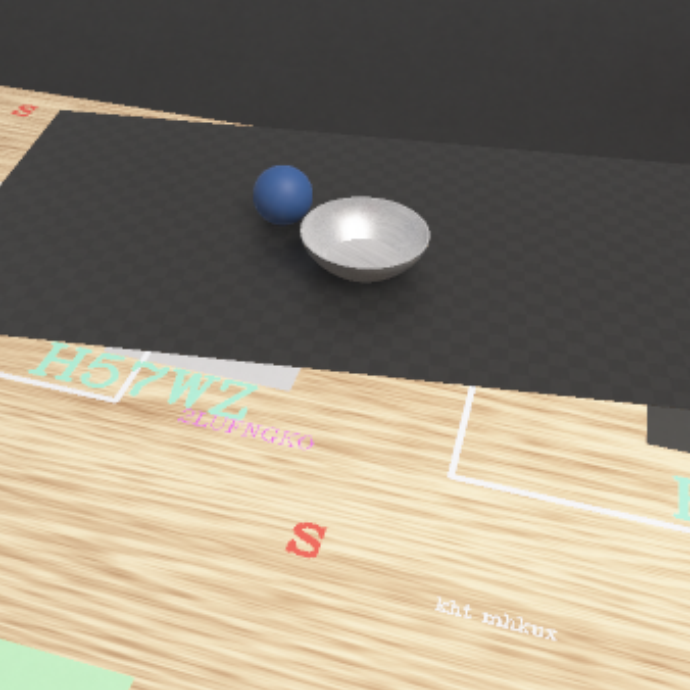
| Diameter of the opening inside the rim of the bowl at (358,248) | 78 millimetres |
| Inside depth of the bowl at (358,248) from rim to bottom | 21 millimetres |
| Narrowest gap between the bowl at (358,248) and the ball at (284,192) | 11 millimetres |
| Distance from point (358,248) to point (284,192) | 59 millimetres |
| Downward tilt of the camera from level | 40° |
